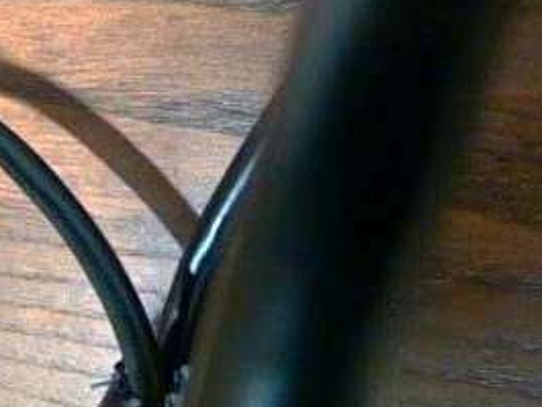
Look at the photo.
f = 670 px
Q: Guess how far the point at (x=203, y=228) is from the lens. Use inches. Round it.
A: 3 in
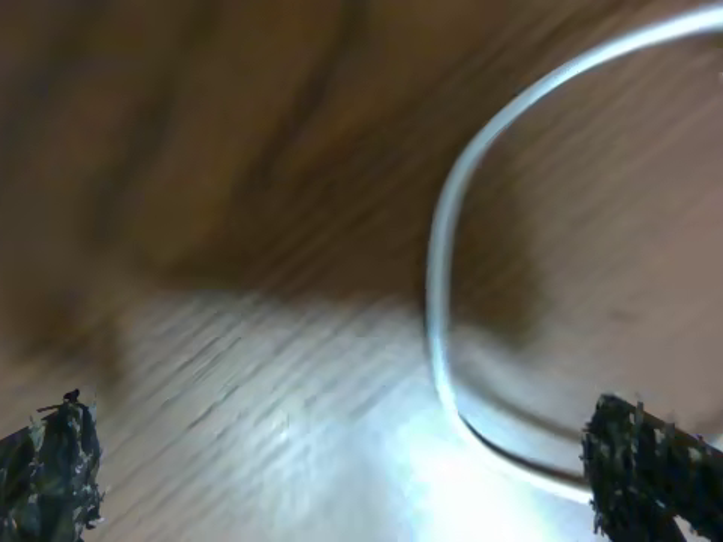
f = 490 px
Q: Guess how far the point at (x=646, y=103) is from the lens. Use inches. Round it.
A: 4 in
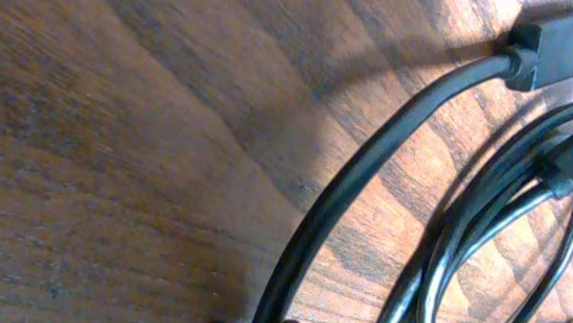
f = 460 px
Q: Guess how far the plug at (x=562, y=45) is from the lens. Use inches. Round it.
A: 4 in
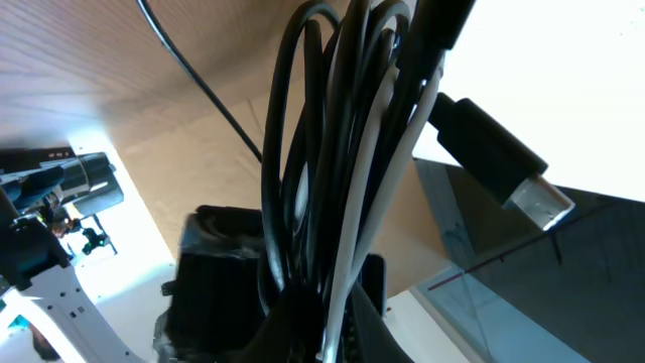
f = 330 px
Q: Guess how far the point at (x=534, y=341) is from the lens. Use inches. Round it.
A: 105 in
